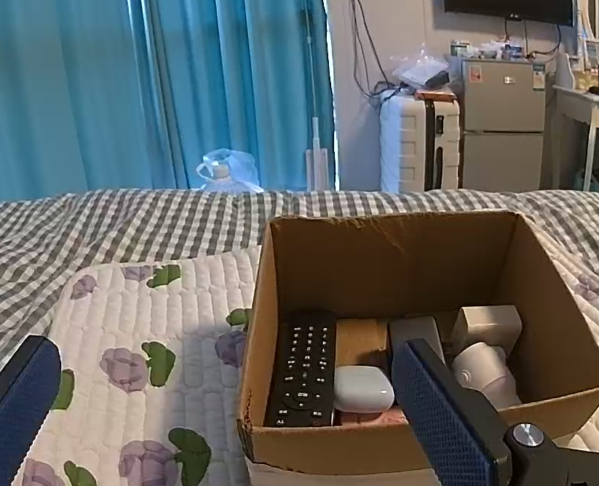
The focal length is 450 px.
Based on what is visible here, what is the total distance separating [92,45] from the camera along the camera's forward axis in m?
1.43

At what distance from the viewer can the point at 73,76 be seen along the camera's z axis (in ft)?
4.39

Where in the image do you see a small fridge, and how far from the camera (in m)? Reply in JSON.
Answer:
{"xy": [504, 124], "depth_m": 1.668}

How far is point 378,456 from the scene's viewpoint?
0.21 m

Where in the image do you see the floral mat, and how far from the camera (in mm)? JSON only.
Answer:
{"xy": [132, 448], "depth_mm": 265}

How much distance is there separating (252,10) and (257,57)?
22.6cm

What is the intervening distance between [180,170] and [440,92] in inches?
51.46

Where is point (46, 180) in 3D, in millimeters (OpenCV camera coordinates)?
(-765, -185, 1195)

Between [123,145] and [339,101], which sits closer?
[123,145]

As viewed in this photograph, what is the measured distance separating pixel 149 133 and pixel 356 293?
185.1 centimetres

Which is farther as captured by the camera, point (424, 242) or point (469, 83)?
point (469, 83)

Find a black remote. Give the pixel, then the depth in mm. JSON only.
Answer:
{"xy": [303, 368], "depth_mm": 313}

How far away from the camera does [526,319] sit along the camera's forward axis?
0.32 meters

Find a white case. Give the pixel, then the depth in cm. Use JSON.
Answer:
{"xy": [362, 389], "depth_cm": 30.0}

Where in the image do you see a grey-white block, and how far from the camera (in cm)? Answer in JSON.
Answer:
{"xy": [489, 324], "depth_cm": 31.9}

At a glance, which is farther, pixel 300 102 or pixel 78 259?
pixel 300 102

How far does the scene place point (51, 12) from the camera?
1140 mm

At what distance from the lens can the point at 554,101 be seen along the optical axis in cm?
179.5

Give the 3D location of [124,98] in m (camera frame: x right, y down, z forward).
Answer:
(-0.728, -0.610, 1.712)

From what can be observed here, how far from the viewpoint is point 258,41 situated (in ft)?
6.29

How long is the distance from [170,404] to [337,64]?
1908 millimetres

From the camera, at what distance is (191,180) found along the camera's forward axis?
218.5 cm

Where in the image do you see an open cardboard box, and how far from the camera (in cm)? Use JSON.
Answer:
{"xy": [562, 303], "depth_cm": 27.2}
